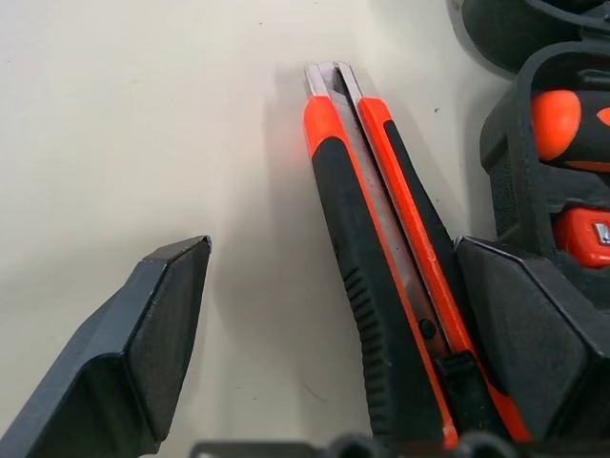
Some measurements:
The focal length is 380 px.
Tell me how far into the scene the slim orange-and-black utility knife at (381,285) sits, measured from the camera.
0.088 meters
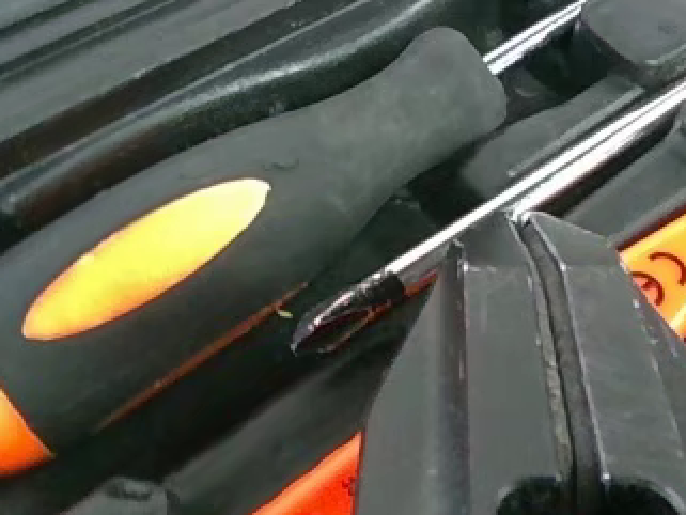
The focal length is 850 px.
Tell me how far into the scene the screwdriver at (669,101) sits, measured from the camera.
0.122 meters
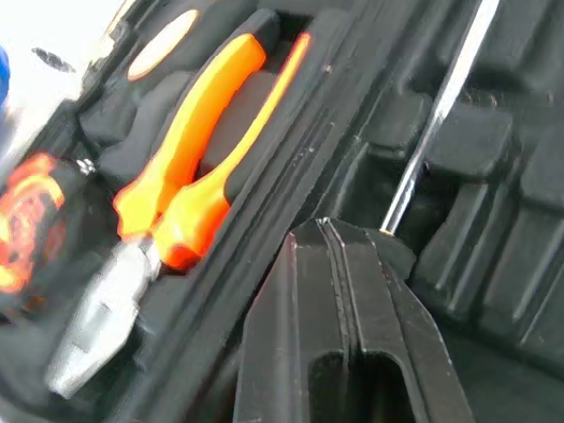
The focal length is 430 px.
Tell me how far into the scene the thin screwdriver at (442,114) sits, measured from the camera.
0.110 meters
